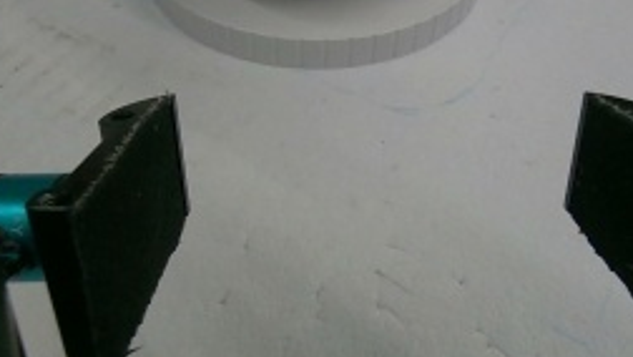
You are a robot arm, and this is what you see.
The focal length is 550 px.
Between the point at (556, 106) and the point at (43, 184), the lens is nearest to the point at (43, 184).
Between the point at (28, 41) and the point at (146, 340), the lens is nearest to the point at (146, 340).
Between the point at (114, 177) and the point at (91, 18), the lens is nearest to the point at (114, 177).
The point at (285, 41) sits 0.221 m from the camera.
